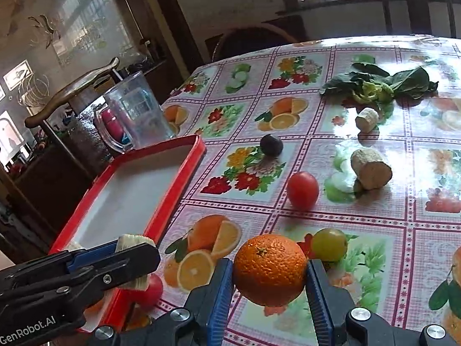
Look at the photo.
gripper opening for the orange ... 3.5 cm
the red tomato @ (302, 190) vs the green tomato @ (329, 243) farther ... the red tomato
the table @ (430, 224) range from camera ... 18.4 cm
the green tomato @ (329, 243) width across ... 2.8 cm
